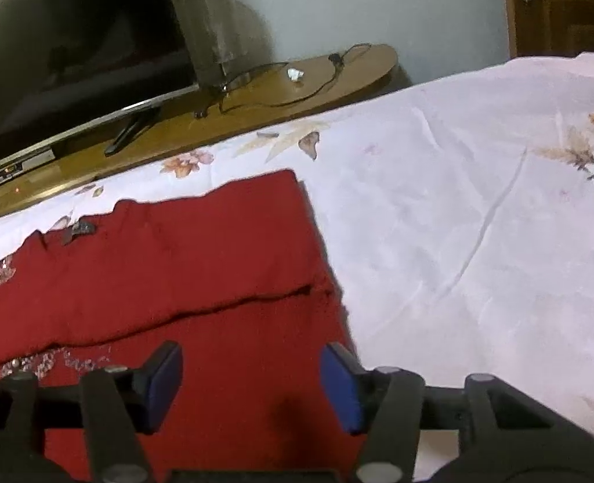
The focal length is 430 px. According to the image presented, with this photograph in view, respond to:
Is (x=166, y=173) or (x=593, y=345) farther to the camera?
(x=166, y=173)

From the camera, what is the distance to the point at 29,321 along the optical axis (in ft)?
1.03

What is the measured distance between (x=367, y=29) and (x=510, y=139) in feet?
2.99

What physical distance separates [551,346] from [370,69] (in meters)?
0.89

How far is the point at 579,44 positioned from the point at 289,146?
1.27 metres

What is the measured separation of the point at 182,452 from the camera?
20.1 cm

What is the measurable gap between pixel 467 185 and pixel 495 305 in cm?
14.5

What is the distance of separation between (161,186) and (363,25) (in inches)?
37.73

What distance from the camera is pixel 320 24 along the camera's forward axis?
1136 millimetres

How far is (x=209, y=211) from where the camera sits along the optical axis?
38.7cm

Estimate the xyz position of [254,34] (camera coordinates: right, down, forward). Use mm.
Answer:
(-107, -582, 1120)

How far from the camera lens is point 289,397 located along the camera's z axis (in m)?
0.22

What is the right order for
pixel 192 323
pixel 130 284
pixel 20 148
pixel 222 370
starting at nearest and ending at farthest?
1. pixel 222 370
2. pixel 192 323
3. pixel 130 284
4. pixel 20 148

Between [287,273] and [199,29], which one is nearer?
[287,273]

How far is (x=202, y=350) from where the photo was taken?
260mm

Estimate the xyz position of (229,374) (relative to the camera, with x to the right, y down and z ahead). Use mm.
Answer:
(-38, 77, 241)

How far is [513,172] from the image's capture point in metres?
0.36

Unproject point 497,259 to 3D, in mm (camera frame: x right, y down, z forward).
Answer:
(141, 12, 281)

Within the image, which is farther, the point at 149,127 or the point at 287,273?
the point at 149,127

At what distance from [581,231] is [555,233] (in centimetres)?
2.5

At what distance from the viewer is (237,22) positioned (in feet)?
3.54

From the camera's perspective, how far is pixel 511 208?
1.062 feet

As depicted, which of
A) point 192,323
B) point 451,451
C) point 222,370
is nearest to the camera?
point 451,451
